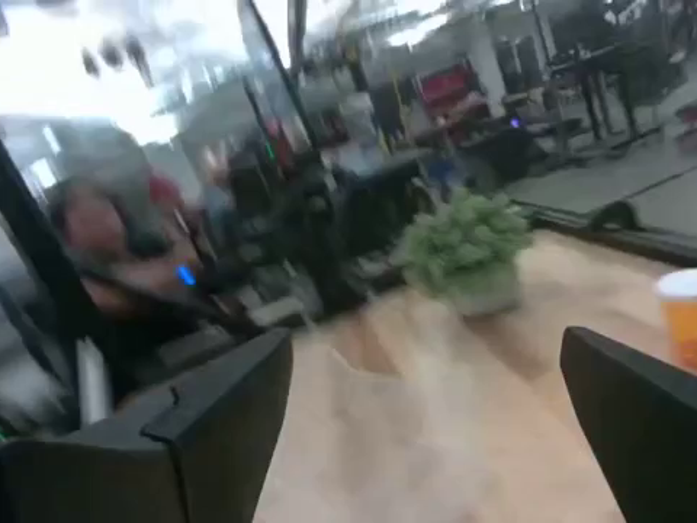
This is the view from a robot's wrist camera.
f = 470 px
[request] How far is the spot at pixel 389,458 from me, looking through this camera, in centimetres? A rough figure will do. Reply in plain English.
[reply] It's 39 cm away.
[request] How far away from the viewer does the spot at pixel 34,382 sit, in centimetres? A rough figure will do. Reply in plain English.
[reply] Depth: 87 cm.
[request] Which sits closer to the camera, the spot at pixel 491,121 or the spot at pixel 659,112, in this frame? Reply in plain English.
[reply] It's the spot at pixel 659,112.
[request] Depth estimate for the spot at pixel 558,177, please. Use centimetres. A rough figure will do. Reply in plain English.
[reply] Estimated at 297 cm.
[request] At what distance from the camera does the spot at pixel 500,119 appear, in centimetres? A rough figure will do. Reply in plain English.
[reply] Its depth is about 300 cm.
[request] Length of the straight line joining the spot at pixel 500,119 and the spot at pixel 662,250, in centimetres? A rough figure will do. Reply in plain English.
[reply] I'd say 273 cm.
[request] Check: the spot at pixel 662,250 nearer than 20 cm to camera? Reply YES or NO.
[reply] NO
